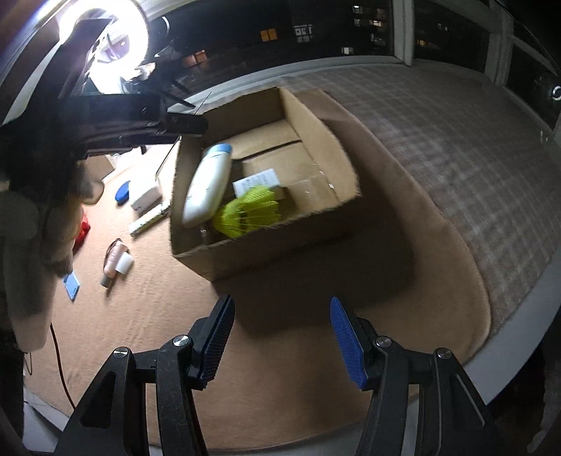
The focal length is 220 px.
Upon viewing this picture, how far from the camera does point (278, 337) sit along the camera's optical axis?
0.567 feet

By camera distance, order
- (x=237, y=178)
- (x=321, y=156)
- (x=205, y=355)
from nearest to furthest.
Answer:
1. (x=205, y=355)
2. (x=321, y=156)
3. (x=237, y=178)

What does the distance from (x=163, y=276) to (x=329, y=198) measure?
0.205 metres

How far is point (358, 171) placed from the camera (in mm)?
234

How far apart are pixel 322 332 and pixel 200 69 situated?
2.085 feet

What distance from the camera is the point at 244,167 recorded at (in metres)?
0.272

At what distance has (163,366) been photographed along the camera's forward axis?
0.058m

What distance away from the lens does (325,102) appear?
0.324 meters

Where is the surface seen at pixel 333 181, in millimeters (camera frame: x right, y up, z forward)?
(54, 64, 210)

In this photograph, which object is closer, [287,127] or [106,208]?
[287,127]

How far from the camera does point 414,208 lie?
0.198 metres

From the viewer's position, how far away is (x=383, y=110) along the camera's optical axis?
29.1 cm

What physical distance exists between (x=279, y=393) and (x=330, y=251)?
5.35 inches

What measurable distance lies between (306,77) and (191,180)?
414mm

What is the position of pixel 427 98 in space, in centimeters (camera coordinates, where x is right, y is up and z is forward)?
(31.3, 31.3, 30.1)

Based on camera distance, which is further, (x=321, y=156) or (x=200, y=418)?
(x=321, y=156)

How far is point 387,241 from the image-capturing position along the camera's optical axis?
0.190 meters

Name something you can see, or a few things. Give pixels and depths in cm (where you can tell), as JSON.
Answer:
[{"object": "pink tube", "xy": [114, 260], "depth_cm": 24.4}, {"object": "bottle", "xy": [207, 182], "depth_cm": 21.1}, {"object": "small white carton", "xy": [258, 179], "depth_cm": 22.1}, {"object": "blue card", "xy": [72, 286]}]
